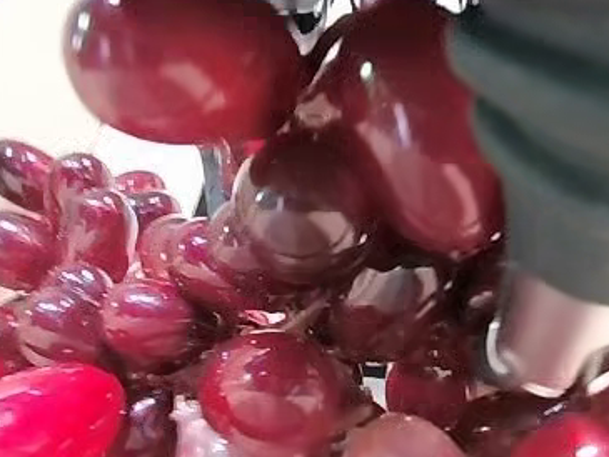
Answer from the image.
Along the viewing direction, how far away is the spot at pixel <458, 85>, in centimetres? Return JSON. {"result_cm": 7.0}
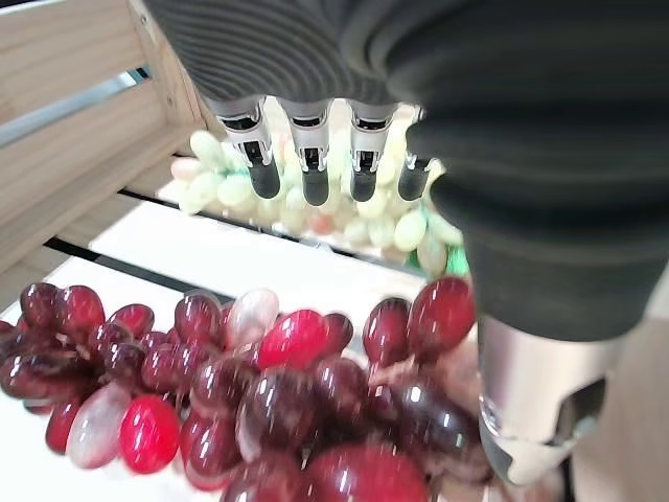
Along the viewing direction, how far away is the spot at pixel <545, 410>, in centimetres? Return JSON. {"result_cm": 7.2}
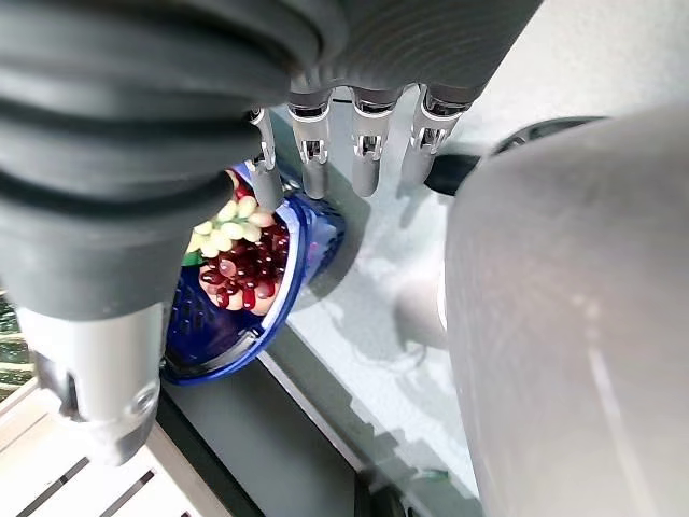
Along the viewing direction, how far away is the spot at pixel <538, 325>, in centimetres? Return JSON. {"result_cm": 11.4}
